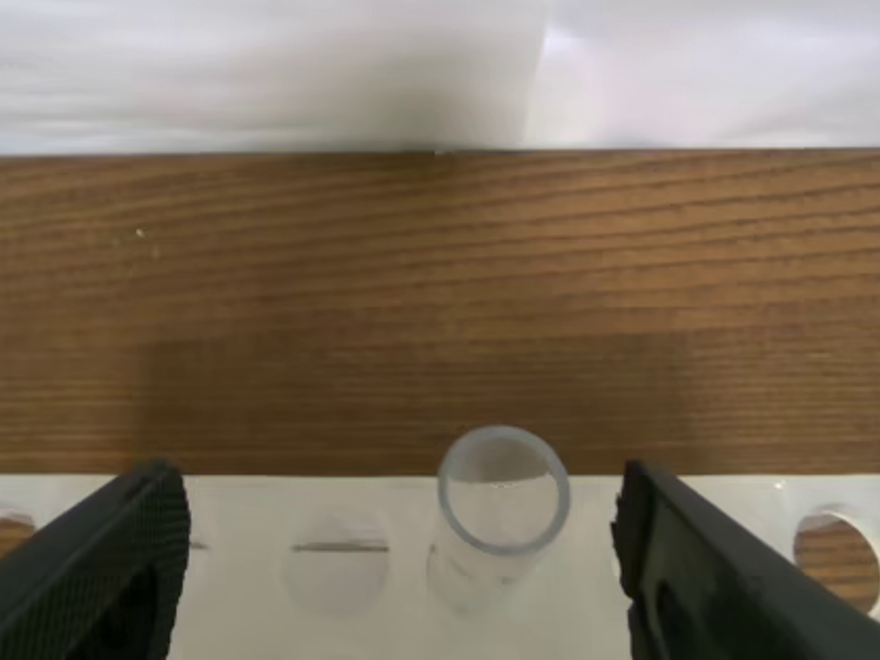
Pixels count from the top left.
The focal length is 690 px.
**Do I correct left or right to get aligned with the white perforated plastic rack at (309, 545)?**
left

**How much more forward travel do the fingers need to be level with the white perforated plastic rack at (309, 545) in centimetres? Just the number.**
0.9

